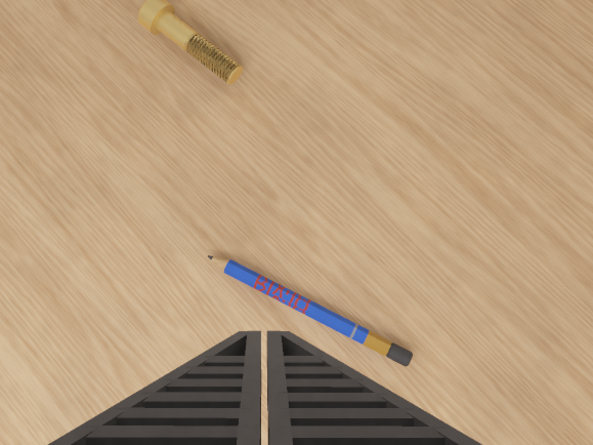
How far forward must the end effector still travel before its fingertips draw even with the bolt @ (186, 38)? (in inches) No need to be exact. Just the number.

13

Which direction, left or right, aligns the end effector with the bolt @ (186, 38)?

left

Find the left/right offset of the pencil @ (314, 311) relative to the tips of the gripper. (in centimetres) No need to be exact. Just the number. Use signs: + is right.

3

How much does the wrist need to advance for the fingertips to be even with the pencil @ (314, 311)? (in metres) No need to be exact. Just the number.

0.28

